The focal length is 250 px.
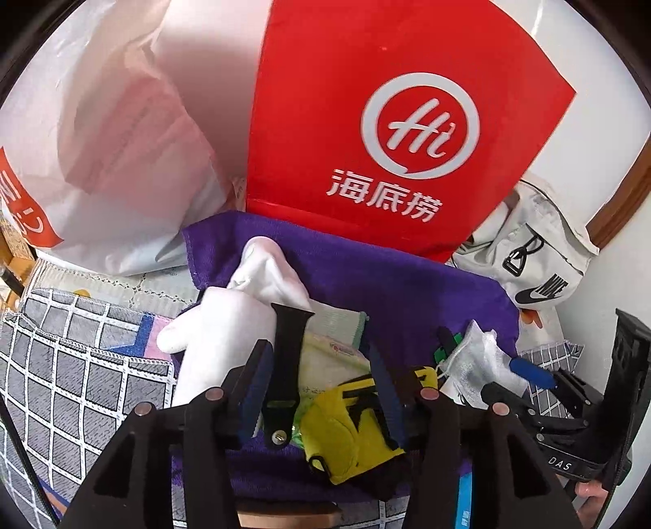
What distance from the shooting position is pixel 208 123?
0.22 meters

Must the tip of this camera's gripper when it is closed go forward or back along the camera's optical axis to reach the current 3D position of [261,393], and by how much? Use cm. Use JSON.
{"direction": "back", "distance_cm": 3.8}

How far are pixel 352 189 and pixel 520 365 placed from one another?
0.24m

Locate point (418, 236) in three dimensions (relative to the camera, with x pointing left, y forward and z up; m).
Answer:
(-0.094, 0.226, 0.045)

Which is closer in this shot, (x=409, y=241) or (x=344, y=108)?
(x=344, y=108)

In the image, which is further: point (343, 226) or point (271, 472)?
point (343, 226)

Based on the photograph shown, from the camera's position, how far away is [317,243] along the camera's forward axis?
0.718 ft

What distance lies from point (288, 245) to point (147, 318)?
14.0 centimetres

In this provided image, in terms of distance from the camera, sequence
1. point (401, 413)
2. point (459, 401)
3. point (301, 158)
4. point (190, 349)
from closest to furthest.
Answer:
1. point (401, 413)
2. point (190, 349)
3. point (301, 158)
4. point (459, 401)

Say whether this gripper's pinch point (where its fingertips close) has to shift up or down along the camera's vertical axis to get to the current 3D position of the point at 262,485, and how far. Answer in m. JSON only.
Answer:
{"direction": "down", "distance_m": 0.088}

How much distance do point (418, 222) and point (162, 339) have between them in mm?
219

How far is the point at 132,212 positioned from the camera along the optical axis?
123 mm

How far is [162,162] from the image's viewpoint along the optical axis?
4.85 inches

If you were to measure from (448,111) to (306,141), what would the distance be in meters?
0.10

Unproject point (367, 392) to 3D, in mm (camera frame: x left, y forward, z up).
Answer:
(-28, 138, -66)

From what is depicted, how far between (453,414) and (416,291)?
0.671 feet

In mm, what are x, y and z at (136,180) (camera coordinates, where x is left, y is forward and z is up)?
(111, 111, 61)

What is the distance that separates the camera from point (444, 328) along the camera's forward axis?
0.796 feet

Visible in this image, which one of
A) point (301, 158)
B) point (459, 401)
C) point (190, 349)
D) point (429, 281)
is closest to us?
point (190, 349)

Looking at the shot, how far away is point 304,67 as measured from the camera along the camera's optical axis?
107 mm

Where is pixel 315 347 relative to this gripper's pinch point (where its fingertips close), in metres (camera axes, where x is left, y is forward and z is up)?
(0.004, 0.023, -0.006)

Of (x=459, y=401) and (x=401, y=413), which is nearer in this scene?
(x=401, y=413)

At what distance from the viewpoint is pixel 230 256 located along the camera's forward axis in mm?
193

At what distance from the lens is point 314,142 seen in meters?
0.15

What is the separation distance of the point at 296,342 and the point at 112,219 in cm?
14.4

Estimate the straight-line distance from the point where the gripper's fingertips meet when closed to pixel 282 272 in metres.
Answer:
0.06

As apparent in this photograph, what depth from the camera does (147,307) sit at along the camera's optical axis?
0.18 m
